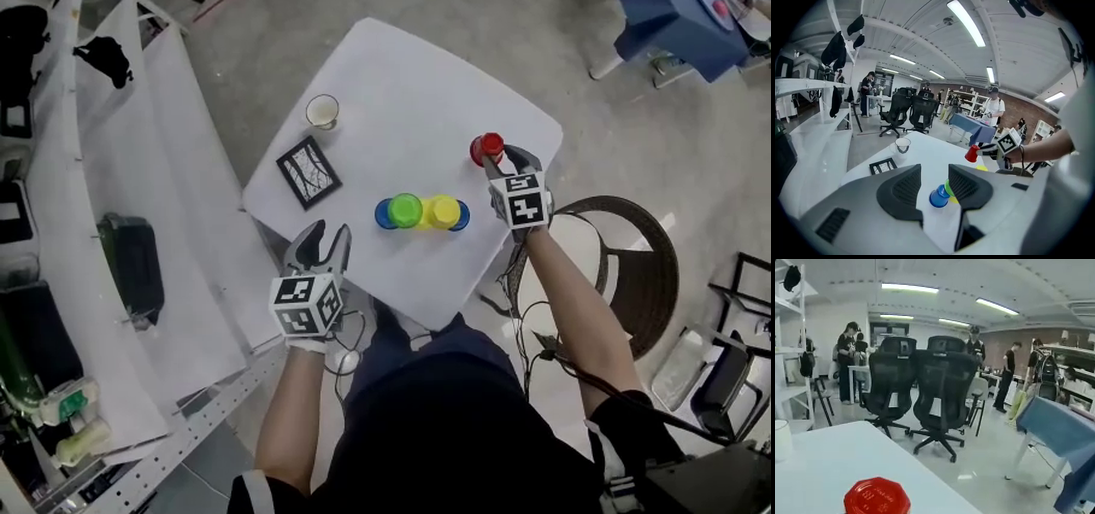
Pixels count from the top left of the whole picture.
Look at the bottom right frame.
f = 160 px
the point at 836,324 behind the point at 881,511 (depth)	4.30m
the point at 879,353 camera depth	1.27m
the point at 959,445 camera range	1.89m
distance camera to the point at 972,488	1.17m
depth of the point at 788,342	3.66m
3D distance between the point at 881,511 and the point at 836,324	5.58m
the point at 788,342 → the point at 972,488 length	5.83m
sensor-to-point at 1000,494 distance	1.16m
